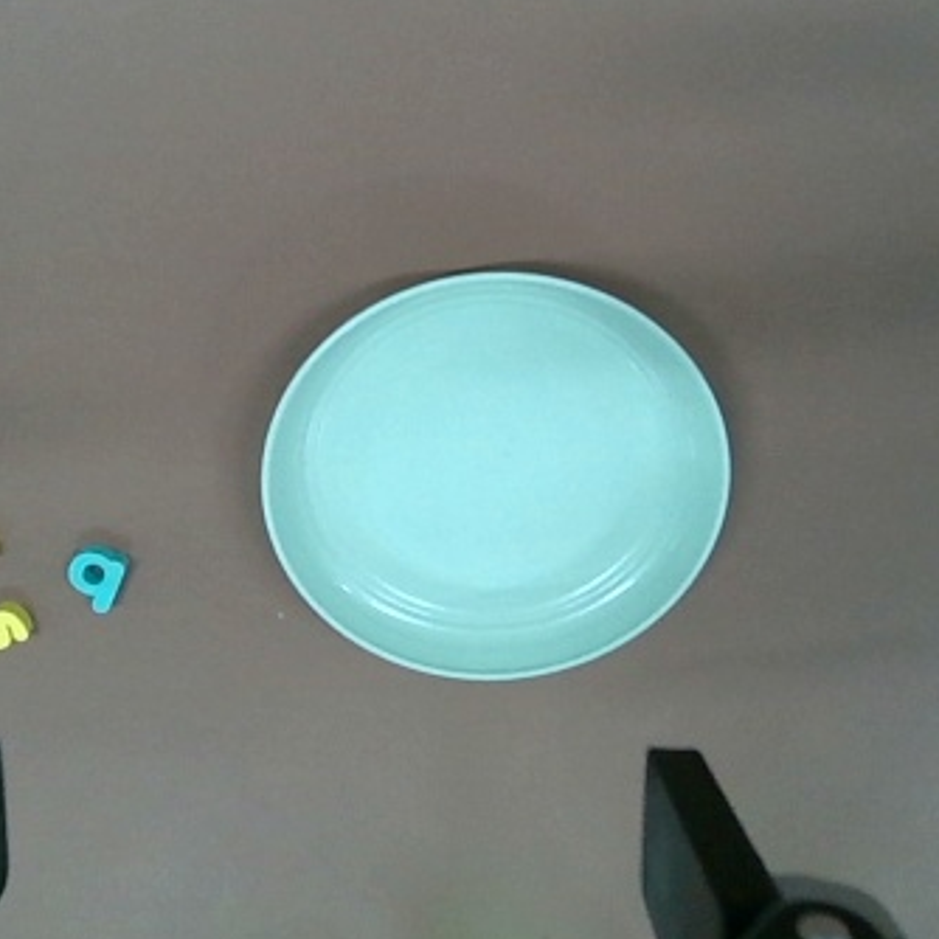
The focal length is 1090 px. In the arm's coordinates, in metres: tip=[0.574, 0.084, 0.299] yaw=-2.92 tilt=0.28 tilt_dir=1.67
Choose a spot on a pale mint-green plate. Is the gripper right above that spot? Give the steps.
Pale mint-green plate: pixel (496, 462)
Going straight down, the gripper lands at: (395, 235)
Gap right in the image ≈ 0.042 m
Gap up in the image ≈ -0.103 m
Image right, in the arm's axes = (cos(yaw), sin(yaw)) = (cos(-2.92), sin(-2.92)) = (-0.976, -0.220)
Image up, in the arm's axes = (-sin(yaw), cos(yaw)) = (0.220, -0.976)
Move = gap right × image right + gap up × image up = 0.042 × (-0.976, -0.220) + (-0.103) × (0.220, -0.976) = (-0.064, 0.091) m
New position = tip + move = (0.574, 0.084) + (-0.064, 0.091) = (0.510, 0.175) m
Distance to move = √((-0.064)² + 0.091²) = 0.111 m
Lined up (within 0.02 m)? 0.111 ≥ 0.02, so no
